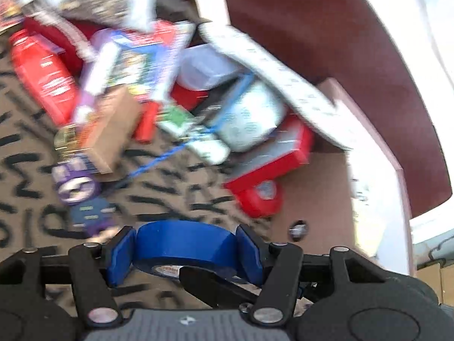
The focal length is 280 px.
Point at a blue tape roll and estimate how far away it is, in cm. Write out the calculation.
Location: (166, 244)
Edge pixels: (135, 249), (236, 249)
Span in pixels = 236 - 135 = 101 px
Real span: about 4.7 cm
Depth = focal length * real span / span in pixels = 280 * 4.7 / 101 = 13.0 cm
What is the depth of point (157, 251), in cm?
12.1
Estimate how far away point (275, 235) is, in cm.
30.3
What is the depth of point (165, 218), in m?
0.241
